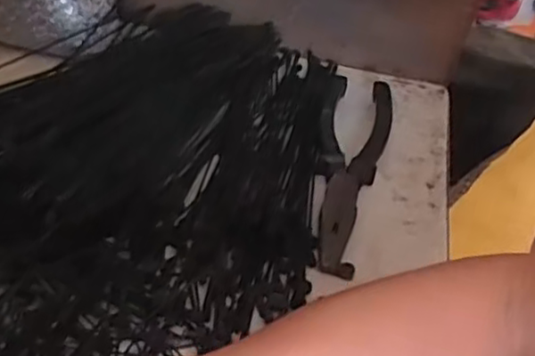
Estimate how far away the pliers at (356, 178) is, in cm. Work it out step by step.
Edge pixels: (344, 84), (339, 277)
Actual span across the view ≈ 13.3 cm
Span in pixels = √((344 - 339)² + (277 - 84)²) = 193 px
Focal length ≈ 680 px
Depth = focal length · actual span / span in pixels = 680 · 13.3 / 193 = 46.9 cm
